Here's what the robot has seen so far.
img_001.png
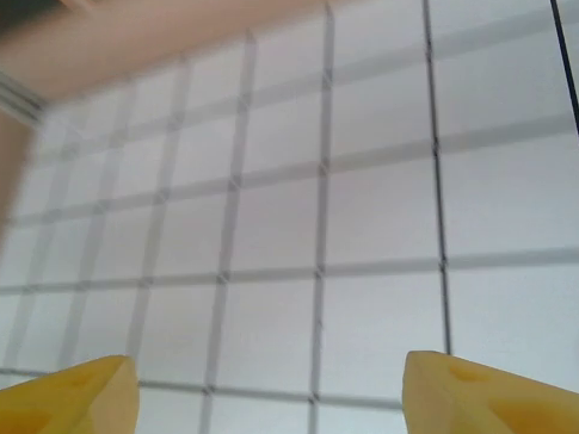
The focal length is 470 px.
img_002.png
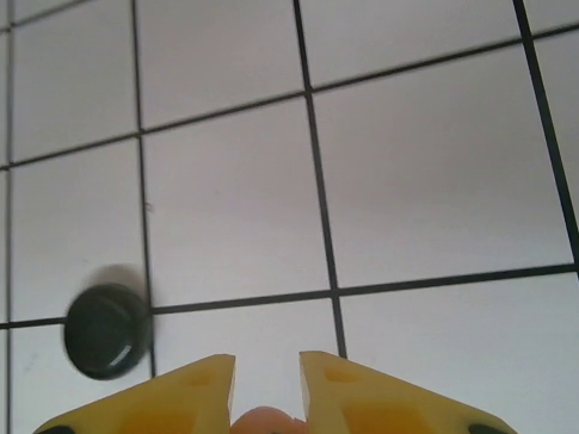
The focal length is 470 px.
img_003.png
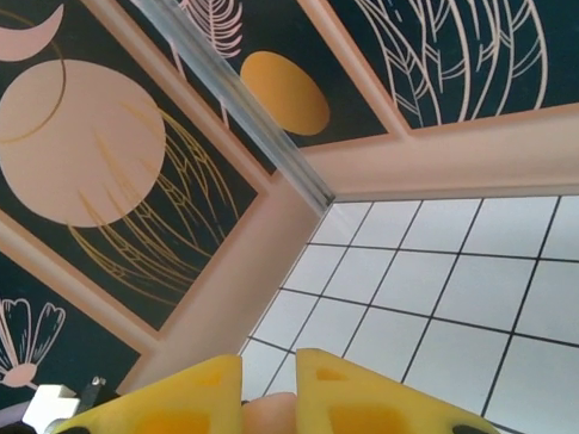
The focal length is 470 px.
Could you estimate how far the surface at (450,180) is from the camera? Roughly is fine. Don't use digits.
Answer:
Seventy-four centimetres.
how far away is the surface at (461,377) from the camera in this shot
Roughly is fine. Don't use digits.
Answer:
Fifty-three centimetres.
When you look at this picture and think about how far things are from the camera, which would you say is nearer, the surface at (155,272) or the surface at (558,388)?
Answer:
The surface at (558,388).
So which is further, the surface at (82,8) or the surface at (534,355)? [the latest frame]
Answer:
The surface at (82,8).
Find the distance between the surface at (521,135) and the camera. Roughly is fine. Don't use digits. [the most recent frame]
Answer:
Sixty-one centimetres.
